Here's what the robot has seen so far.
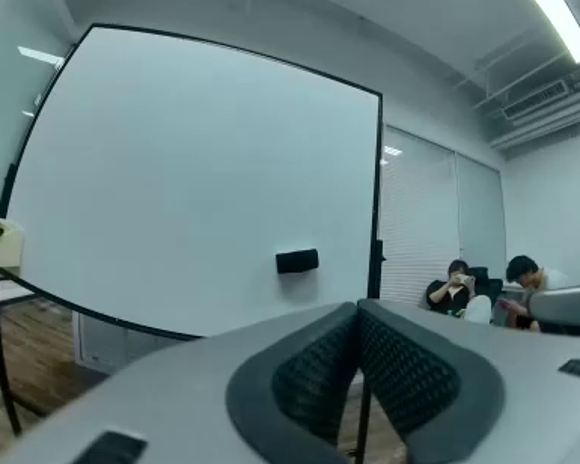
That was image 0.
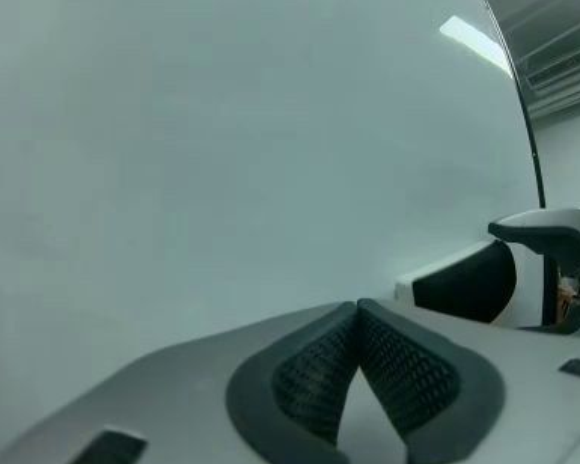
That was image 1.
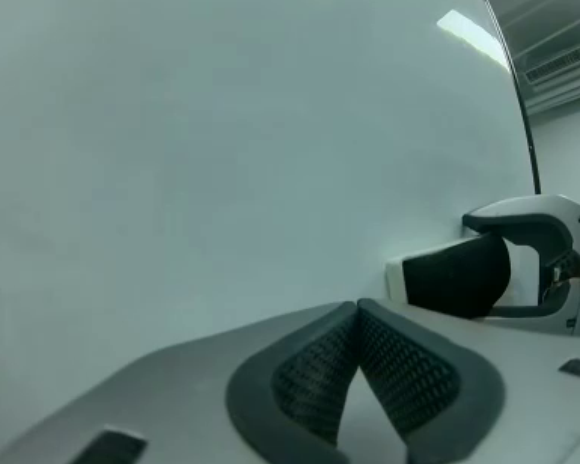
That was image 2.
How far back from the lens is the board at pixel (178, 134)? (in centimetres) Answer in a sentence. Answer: Relative to the camera, the board at pixel (178, 134) sits at a depth of 12.5 centimetres.
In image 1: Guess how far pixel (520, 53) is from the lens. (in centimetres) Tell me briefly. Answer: Pixel (520, 53) sits 134.9 centimetres from the camera.
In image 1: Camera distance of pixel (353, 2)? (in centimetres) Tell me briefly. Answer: In camera coordinates, pixel (353, 2) has a depth of 15.0 centimetres.
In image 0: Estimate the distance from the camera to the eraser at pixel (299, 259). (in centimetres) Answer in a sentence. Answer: The camera sees the eraser at pixel (299, 259) at a depth of 59.9 centimetres.
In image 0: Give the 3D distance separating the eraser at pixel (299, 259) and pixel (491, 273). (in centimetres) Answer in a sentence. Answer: In the real scene, the eraser at pixel (299, 259) and pixel (491, 273) are separated by 315.0 centimetres, point to point.
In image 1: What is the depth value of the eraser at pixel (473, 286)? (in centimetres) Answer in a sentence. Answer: Along the camera's viewing axis, the eraser at pixel (473, 286) is 13.2 centimetres out.
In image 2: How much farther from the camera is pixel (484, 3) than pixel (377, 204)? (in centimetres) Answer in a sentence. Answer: The depth gap between pixel (377, 204) and the farther pixel (484, 3) is 5.3 centimetres.
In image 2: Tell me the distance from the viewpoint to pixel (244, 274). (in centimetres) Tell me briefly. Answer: The camera is separated from pixel (244, 274) by 13.4 centimetres.
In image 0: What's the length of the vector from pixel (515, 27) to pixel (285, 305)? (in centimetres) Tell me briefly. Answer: Straight-line distance, pixel (515, 27) to pixel (285, 305): 332.8 centimetres.
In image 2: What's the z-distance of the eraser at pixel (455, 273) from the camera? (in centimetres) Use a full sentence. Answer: The distance from the camera to the eraser at pixel (455, 273) comes out to 12.6 centimetres.
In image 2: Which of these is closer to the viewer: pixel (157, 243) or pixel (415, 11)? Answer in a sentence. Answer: Comparing pixel (157, 243) and pixel (415, 11), the smaller distance from the camera belongs to pixel (157, 243).
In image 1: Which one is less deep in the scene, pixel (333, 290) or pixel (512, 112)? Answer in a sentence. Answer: Between pixel (333, 290) and pixel (512, 112), the one closer to the camera is pixel (333, 290).
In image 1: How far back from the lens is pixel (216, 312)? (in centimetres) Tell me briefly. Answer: From the lens, pixel (216, 312) is about 13.2 centimetres away.
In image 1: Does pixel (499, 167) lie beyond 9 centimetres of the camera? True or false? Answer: True
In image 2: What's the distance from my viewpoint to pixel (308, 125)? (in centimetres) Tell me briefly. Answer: Pixel (308, 125) has a depth from the camera of 14.0 centimetres.
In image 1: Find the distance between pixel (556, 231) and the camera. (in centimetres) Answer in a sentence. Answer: From where the picture was taken, pixel (556, 231) is about 10.3 centimetres away.
